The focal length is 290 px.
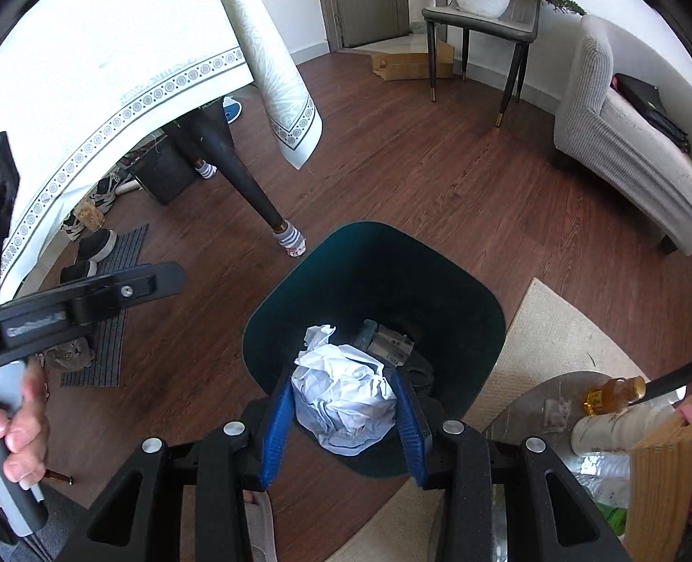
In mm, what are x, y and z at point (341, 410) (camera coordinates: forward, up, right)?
(94, -46, -2)

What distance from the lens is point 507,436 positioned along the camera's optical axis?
1.018 feet

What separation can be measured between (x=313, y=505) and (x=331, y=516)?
0.04 meters

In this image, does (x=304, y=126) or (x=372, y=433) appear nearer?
(x=372, y=433)

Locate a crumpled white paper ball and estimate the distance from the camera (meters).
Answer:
[344,395], 0.097 meters

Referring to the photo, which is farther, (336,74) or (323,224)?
(336,74)

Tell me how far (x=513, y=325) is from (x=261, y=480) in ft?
1.93

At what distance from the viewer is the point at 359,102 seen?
1019 mm

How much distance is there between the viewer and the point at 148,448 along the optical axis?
5.7cm

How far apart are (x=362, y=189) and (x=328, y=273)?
1.513ft

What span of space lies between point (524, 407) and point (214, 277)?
2.319ft

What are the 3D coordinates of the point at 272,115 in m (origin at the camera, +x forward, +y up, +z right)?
(0.311, 0.213, -0.092)

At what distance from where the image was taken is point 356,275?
405 mm

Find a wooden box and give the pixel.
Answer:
(664, 469)

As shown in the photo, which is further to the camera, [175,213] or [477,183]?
[175,213]

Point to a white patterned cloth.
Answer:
(112, 103)

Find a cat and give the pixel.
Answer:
(68, 356)

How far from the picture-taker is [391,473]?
197 mm

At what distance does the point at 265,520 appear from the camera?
365 mm

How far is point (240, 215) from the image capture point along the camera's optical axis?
754mm

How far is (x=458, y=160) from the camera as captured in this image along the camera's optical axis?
30.63 inches

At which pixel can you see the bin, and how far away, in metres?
[460,303], 0.317 metres
